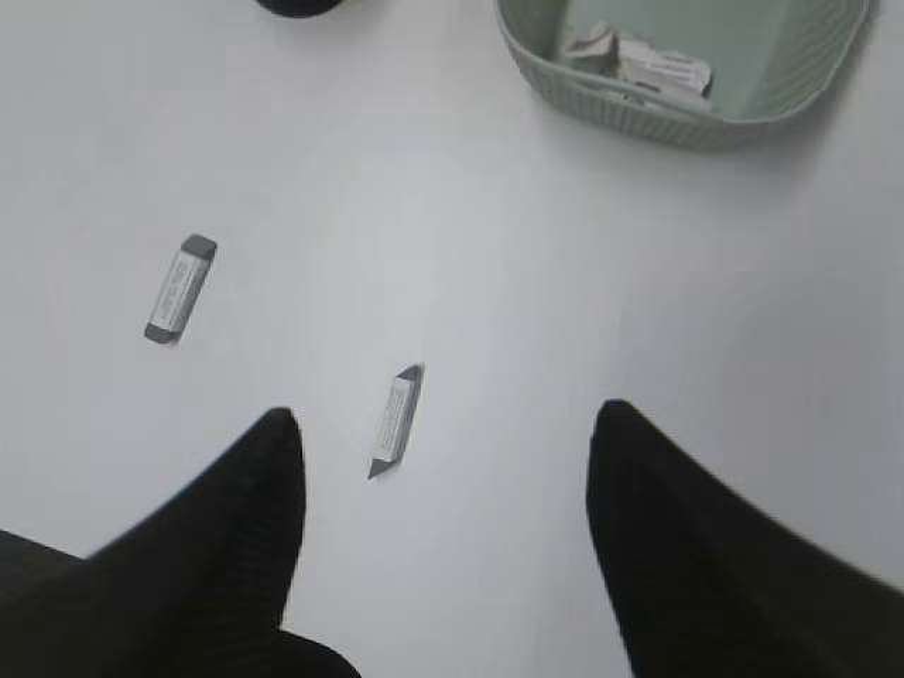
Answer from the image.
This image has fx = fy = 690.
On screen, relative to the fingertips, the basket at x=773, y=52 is higher.
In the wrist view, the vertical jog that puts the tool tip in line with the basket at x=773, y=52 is 4.7 cm up.
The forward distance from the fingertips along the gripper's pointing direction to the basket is 27.4 cm.
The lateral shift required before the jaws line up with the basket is 17.1 cm right.
